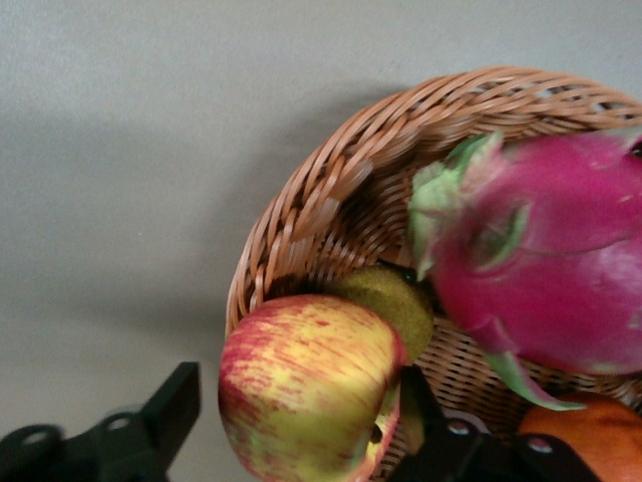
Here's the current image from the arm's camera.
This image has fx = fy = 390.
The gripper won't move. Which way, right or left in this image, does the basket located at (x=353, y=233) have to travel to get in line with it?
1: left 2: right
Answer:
1
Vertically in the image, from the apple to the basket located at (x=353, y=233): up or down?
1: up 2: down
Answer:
1
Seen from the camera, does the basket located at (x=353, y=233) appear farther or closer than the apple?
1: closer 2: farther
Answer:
2
